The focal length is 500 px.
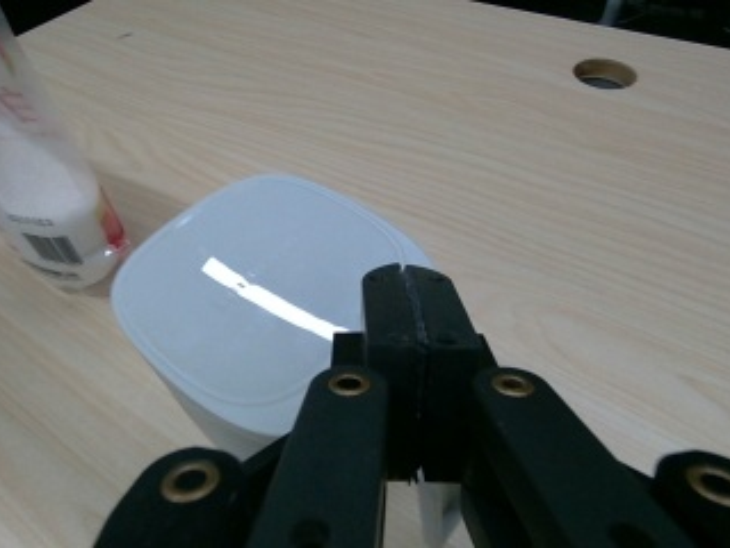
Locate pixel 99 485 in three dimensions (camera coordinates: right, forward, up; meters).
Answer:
(-0.118, 0.217, -0.093)

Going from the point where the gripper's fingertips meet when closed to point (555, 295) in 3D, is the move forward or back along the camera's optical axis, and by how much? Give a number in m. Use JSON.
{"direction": "forward", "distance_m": 0.156}

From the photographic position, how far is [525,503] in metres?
0.055

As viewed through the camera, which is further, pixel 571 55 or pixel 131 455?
pixel 571 55

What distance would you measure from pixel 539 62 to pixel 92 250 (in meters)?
0.373

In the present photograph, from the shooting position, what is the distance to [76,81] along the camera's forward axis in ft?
1.459

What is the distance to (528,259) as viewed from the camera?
0.286 m

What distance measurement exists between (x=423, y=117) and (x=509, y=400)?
340 mm

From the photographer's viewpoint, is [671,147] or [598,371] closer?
[598,371]

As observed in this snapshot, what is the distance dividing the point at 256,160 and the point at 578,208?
21.9 centimetres

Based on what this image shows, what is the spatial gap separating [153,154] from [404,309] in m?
0.336

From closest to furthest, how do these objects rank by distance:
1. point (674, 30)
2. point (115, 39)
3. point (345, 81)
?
point (345, 81) → point (115, 39) → point (674, 30)

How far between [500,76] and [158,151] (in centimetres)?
28.0

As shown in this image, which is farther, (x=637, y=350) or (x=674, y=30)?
(x=674, y=30)

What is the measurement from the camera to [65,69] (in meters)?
0.461

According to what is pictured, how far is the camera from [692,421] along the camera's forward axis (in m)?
0.222

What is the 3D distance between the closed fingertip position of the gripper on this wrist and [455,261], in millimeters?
181

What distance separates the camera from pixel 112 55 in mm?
472

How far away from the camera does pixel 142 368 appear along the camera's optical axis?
25.2cm

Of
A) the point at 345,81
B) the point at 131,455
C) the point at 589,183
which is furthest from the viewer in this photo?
the point at 345,81

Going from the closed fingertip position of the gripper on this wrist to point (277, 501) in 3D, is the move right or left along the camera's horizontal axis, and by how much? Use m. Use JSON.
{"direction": "left", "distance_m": 0.017}

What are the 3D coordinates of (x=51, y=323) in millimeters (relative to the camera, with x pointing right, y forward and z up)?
(-176, 274, -27)

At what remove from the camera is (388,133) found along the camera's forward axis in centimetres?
36.8

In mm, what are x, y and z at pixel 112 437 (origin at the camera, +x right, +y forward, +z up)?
(-118, 230, -77)

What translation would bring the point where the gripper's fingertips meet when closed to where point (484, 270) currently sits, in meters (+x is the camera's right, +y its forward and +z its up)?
(0.060, 0.169, 0.008)

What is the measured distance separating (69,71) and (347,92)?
10.58 inches

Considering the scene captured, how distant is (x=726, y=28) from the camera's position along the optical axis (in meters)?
0.883
